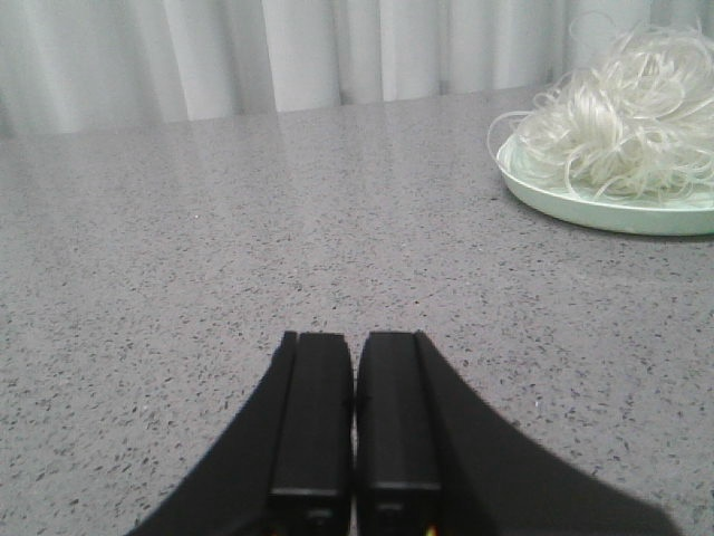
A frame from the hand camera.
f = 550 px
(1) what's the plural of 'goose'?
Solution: the plural of 'goose' is 'geese'.
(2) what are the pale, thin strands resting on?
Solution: they're piled on a round plate that sits on the countertop.
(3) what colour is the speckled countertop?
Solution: it's grey with lighter and darker specks.
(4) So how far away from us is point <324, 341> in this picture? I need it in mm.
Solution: 110 mm from the camera.
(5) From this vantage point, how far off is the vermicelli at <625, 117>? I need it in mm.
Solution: It's roughly 322 mm from the lens.
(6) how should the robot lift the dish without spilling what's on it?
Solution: grip it by the rim and keep it level while lifting slowly.
